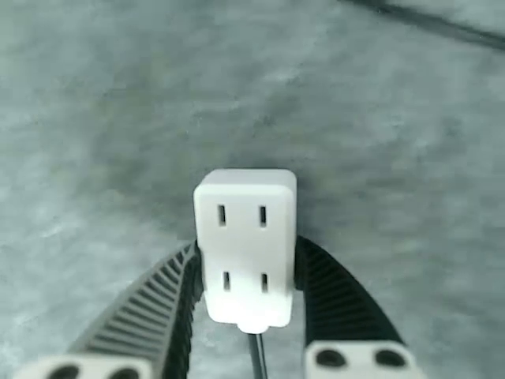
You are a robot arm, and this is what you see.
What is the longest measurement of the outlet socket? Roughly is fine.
about 5 centimetres

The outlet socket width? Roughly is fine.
about 3 centimetres

